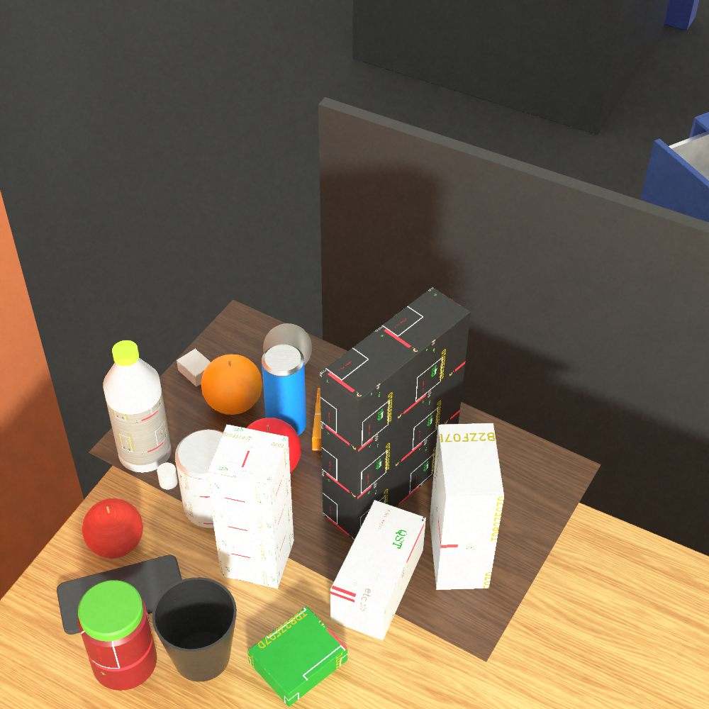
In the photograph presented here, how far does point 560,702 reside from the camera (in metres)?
1.348

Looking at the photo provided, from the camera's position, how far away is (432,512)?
1.473m

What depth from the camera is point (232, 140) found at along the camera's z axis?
321.9 centimetres

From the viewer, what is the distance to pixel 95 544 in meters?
1.430

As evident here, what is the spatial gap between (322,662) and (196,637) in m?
0.155

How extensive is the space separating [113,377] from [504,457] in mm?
510

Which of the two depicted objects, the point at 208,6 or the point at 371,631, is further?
the point at 208,6

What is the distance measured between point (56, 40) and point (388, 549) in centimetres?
258.1

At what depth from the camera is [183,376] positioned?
1667mm

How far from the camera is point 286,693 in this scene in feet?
4.335

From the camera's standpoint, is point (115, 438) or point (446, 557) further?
point (115, 438)

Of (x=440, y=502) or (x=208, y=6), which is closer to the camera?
(x=440, y=502)

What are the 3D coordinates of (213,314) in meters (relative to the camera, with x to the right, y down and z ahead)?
(-0.324, -0.092, 2.787)

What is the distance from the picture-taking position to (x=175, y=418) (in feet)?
5.304

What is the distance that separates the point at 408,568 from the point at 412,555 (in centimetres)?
1.6

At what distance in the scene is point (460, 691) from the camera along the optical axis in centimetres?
135.5

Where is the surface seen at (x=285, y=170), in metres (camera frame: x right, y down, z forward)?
(-0.178, -0.475, 3.137)
